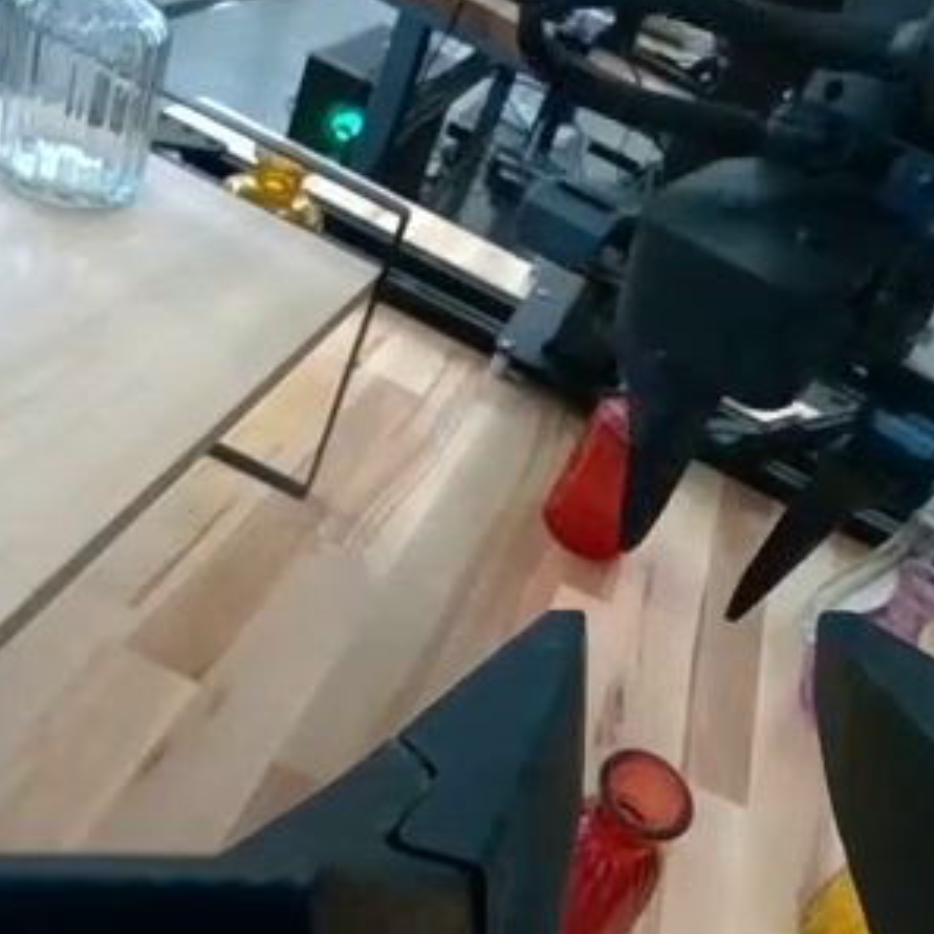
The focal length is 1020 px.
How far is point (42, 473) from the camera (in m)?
0.303
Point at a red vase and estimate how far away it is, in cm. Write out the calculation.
Position in the image: (586, 501)
Edges: (581, 553), (590, 422)
Apparent span = sqrt((590 - 581)^2 + (553 - 422)^2) = 131 px
Actual span: about 8.3 cm
Depth = focal length * actual span / apparent span = 1020 * 8.3 / 131 = 64.6 cm
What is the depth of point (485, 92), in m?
2.699
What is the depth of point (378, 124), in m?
1.887
